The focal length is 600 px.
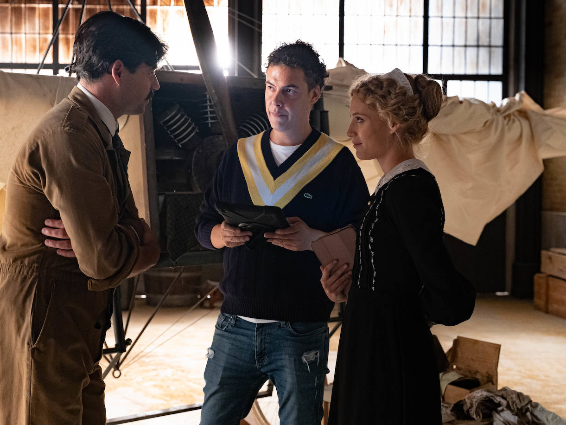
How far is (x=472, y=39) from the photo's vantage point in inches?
319

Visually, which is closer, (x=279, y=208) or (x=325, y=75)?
(x=279, y=208)

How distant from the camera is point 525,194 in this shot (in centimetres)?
793

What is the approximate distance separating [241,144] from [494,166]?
108 inches

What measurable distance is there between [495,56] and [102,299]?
777 centimetres

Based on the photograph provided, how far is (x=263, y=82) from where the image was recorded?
2.67 meters

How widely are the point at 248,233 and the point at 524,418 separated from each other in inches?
89.5

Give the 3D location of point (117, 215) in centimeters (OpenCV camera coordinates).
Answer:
(-40, 1, 146)

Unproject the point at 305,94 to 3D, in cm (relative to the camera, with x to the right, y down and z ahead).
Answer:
(7, -35, 181)

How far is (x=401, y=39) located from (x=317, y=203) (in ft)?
22.1

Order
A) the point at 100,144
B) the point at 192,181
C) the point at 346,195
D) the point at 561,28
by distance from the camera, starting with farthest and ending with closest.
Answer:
the point at 561,28 → the point at 192,181 → the point at 346,195 → the point at 100,144

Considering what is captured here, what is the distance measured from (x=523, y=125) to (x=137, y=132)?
8.84ft

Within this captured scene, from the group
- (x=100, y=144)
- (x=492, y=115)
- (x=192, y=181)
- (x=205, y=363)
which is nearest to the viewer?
(x=100, y=144)

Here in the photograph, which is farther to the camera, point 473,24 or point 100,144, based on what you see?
point 473,24

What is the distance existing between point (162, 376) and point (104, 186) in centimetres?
356

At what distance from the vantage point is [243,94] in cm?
267

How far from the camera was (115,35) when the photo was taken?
152 centimetres

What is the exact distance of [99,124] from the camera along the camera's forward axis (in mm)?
1531

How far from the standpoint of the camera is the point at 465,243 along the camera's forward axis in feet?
26.1

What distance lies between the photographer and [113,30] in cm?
152

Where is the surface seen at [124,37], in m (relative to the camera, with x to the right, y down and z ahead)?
(-0.40, -0.45, 1.53)

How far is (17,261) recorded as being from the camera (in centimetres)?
146

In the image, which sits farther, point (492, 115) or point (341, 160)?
point (492, 115)
